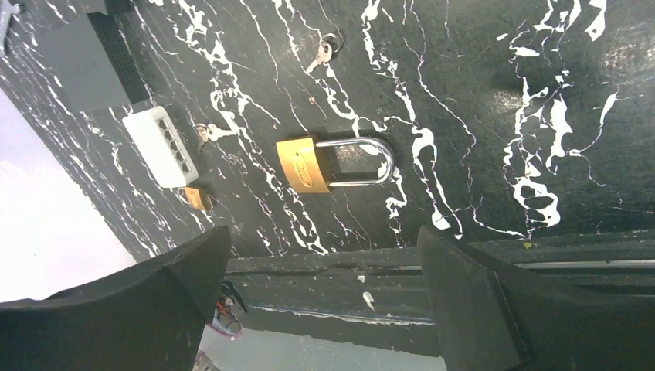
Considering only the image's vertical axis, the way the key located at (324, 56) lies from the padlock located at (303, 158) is up.
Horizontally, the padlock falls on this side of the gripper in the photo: left
